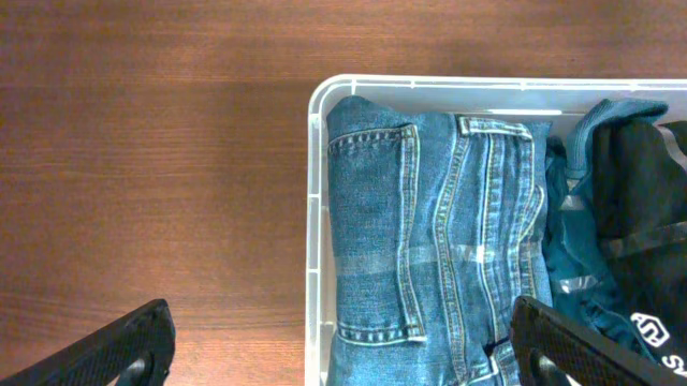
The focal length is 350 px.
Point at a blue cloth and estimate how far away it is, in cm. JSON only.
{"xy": [587, 299], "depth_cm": 29.6}
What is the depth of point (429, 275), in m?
0.257
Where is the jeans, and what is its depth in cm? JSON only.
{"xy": [437, 193], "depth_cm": 26.5}
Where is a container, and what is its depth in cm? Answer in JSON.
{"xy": [516, 100], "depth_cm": 27.1}
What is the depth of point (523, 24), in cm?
41.0
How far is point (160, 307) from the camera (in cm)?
9.0
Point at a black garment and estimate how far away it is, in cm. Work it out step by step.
Location: (640, 149)
Edge pixels: (639, 122), (639, 328)
Size in pixels = 328 - 122 = 206 px
Physical size: about 15.8 cm
Distance = focal length * physical size / size in pixels = 350 * 15.8 / 206 = 26.8 cm
